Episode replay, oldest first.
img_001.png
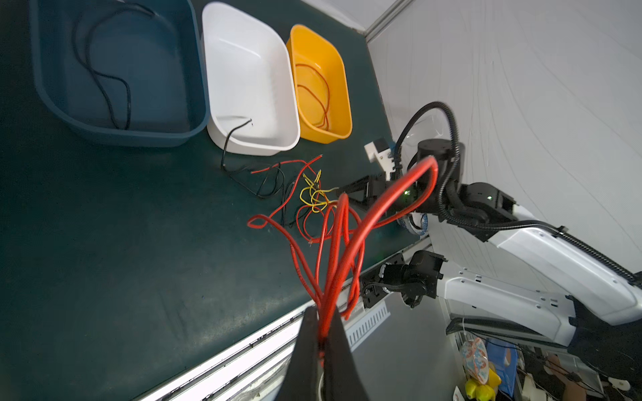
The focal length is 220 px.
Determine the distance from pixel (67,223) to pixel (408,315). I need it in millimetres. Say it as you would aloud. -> seven hundred four millimetres
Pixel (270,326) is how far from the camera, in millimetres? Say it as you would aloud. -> three hundred seventy-nine millimetres
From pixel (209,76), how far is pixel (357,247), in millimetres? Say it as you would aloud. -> four hundred thirty-nine millimetres
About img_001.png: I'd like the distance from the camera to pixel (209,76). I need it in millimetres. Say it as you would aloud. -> four hundred four millimetres
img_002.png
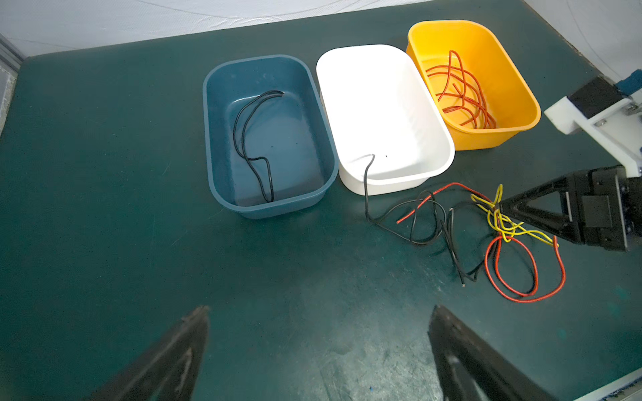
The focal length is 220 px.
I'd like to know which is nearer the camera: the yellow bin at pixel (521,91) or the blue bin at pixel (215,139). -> the blue bin
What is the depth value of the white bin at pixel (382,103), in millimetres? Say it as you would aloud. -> four hundred sixteen millimetres
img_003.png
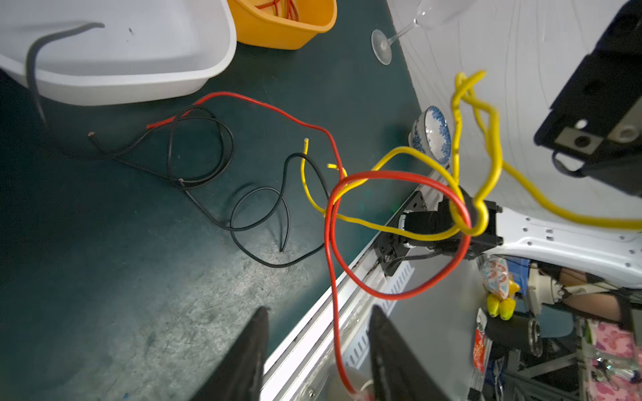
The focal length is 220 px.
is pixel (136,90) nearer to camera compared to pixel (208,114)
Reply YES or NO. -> YES
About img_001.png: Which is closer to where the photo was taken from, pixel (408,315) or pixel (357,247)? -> pixel (357,247)
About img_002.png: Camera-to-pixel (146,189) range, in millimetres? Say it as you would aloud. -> three hundred thirty-seven millimetres
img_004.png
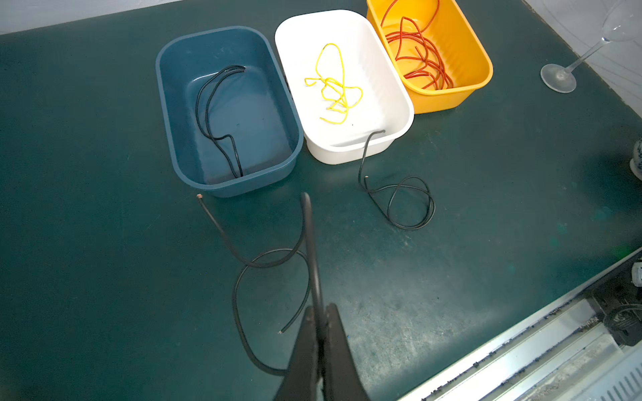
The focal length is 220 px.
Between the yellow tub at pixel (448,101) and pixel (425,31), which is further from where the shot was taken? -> pixel (425,31)
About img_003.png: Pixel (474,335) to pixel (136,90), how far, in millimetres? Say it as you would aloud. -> eight hundred thirty-nine millimetres
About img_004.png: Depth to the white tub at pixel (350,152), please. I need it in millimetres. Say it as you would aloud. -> three hundred eleven millimetres
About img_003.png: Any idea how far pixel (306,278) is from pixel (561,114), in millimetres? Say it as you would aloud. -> two hundred seventy-four millimetres
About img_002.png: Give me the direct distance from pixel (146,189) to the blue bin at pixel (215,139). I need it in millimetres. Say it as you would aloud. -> one hundred thirty-two millimetres
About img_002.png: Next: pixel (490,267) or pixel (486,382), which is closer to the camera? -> pixel (486,382)
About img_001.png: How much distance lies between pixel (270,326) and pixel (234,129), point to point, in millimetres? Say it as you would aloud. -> three hundred twenty-nine millimetres
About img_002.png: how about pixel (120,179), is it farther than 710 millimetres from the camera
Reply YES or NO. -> NO
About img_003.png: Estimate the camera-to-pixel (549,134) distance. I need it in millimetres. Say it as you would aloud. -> one hundred thirty-two millimetres
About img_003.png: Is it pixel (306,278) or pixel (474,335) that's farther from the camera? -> pixel (474,335)
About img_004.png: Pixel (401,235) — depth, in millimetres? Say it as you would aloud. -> three hundred twenty-five millimetres
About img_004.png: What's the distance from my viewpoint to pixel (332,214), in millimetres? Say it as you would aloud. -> three hundred twenty-nine millimetres
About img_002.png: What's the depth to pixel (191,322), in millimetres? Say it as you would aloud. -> eighty-four millimetres
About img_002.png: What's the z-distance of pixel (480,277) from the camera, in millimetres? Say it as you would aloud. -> three hundred three millimetres
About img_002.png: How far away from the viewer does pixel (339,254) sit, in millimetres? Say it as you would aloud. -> three hundred nine millimetres
